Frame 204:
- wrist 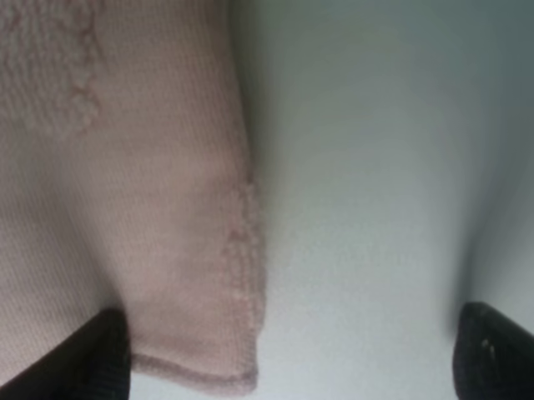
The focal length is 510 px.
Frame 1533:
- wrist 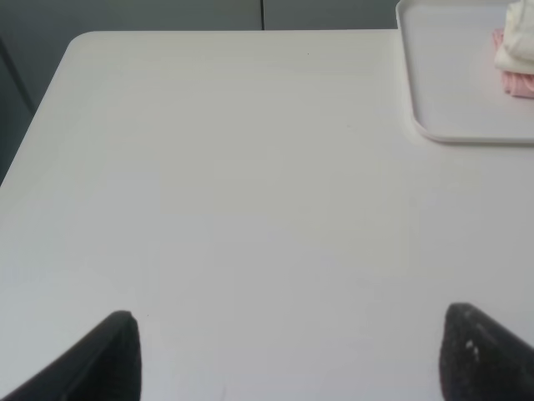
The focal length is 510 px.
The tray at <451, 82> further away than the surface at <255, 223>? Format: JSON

{"answer": true}

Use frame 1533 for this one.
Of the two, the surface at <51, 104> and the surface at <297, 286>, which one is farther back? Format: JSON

{"answer": "surface at <51, 104>"}

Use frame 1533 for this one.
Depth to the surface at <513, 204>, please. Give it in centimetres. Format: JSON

{"answer_cm": 43.4}

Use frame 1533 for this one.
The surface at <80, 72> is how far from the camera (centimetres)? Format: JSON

{"answer_cm": 55.6}

